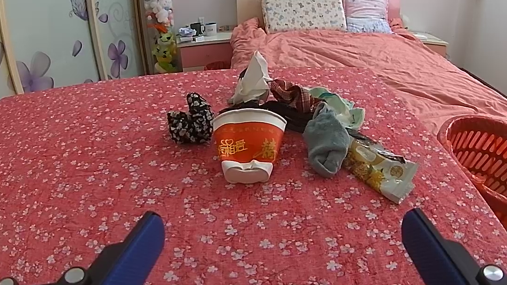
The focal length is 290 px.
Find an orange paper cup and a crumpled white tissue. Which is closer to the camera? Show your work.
Orange paper cup: at (249, 144), depth ≈ 33.4 cm
Crumpled white tissue: at (256, 75), depth ≈ 40.3 cm
Comparison: 33.4 < 40.3
Closer to the camera: orange paper cup
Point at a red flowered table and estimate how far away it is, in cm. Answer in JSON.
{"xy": [100, 185], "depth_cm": 31.3}
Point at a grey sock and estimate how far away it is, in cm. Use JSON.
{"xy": [325, 142], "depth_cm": 34.9}
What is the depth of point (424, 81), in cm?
137.6
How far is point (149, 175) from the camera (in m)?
0.337
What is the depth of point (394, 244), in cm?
25.6
